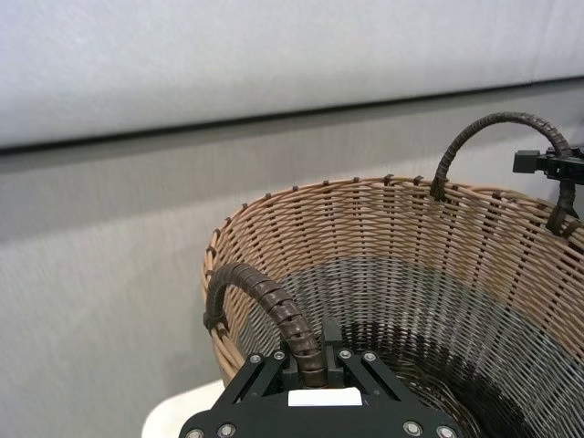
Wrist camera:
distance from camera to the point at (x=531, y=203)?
364 millimeters.
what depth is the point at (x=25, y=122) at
400 millimeters.
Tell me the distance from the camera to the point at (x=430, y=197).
438 millimeters.
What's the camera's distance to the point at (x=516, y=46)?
701 millimeters.
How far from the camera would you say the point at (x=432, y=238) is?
452 millimeters.
